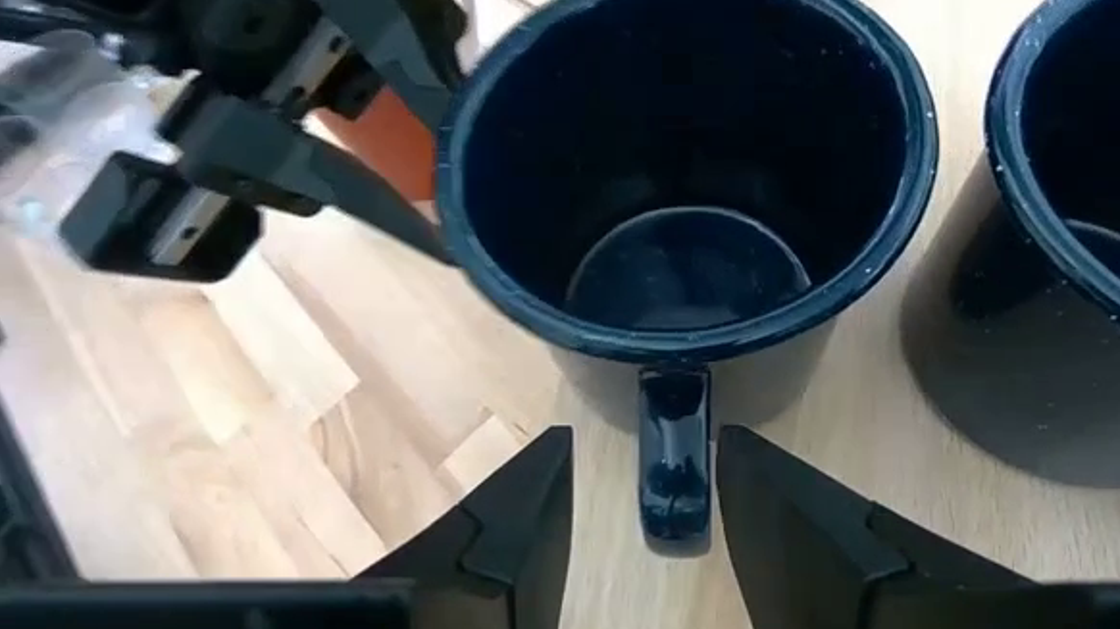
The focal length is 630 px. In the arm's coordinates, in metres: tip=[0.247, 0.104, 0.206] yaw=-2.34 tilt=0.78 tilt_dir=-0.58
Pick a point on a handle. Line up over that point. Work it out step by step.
Handle: at (674, 387)
Spot straight below the gripper: (657, 449)
Error right in the picture ≈ 0.003 m
Error up in the picture ≈ 0.011 m
Picture right, in the arm's axes = (cos(yaw), sin(yaw)) = (cos(-2.34), sin(-2.34)) = (-0.696, -0.718)
Picture up, in the arm's axes = (-sin(yaw), cos(yaw)) = (0.718, -0.696)
Move = error right × picture right + error up × picture up = 0.003 × (-0.696, -0.718) + 0.011 × (0.718, -0.696) = (0.006, -0.010) m
Target = tip + move = (0.247, 0.104) + (0.006, -0.010) = (0.253, 0.094) m
Length of the move = √(0.006² + (-0.010)²) = 0.012 m
Lined up before moving (within 0.02 m)? 0.012 < 0.02, so yes
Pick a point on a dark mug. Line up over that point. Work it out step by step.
Dark mug: at (1097, 277)
Spot straight below the gripper: (657, 449)
Error right in the picture ≈ 0.076 m
Error up in the picture ≈ 0.026 m
Picture right, in the arm's axes = (cos(yaw), sin(yaw)) = (cos(-2.34), sin(-2.34)) = (-0.696, -0.718)
Picture up, in the arm's axes = (-sin(yaw), cos(yaw)) = (0.718, -0.696)
Move = error right × picture right + error up × picture up = 0.076 × (-0.696, -0.718) + 0.026 × (0.718, -0.696) = (-0.034, -0.073) m
Target = tip + move = (0.247, 0.104) + (-0.034, -0.073) = (0.213, 0.031) m
Length of the move = √((-0.034)² + (-0.073)²) = 0.081 m
Lined up before moving (within 0.02 m)? 0.081 ≥ 0.02, so no
